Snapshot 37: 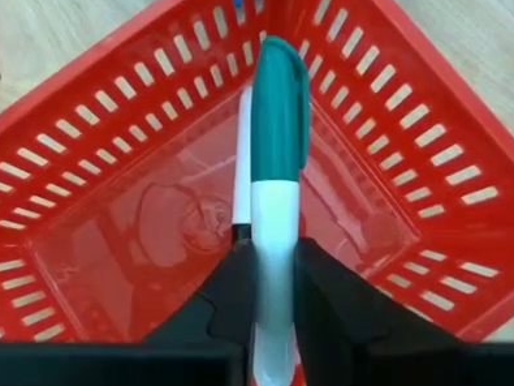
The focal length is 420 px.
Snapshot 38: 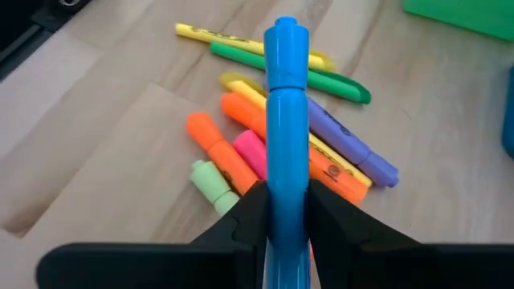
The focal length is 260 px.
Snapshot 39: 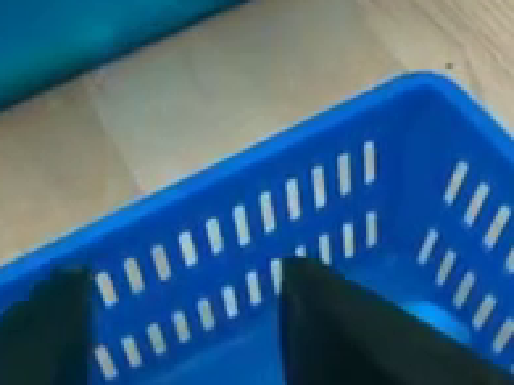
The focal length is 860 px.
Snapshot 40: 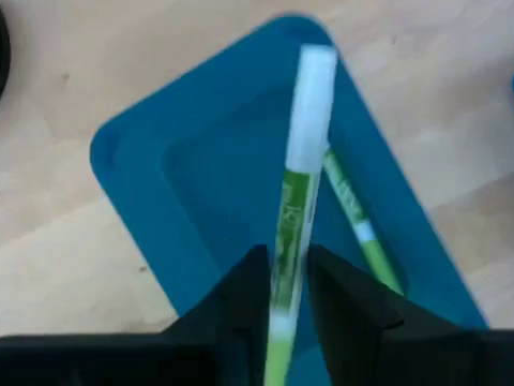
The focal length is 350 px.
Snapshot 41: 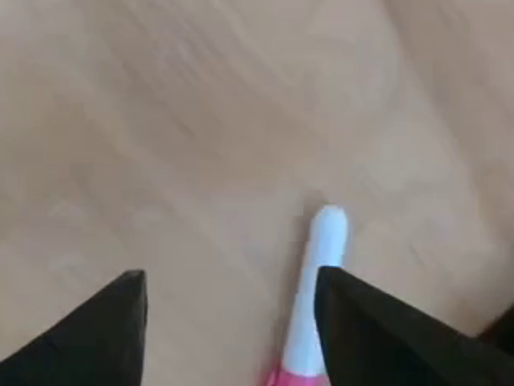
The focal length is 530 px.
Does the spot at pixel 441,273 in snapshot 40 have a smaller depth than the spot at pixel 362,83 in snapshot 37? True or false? false
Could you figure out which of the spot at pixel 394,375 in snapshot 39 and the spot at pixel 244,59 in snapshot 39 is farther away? spot at pixel 244,59 in snapshot 39
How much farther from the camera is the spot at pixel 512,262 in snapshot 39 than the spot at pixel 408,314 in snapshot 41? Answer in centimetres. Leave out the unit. 11.8
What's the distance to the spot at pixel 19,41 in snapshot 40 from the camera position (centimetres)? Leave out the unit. 23.3
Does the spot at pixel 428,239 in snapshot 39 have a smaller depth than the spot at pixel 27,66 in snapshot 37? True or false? false
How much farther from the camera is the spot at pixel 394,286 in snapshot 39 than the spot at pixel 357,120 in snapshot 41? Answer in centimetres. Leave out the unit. 7.7
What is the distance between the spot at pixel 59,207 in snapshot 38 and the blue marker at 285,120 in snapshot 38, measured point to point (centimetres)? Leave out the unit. 16.7
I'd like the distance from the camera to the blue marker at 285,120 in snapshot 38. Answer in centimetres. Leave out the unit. 9.7
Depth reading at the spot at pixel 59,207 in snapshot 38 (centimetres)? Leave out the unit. 17.0
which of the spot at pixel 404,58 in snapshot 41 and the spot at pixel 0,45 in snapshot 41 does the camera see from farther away spot at pixel 404,58 in snapshot 41
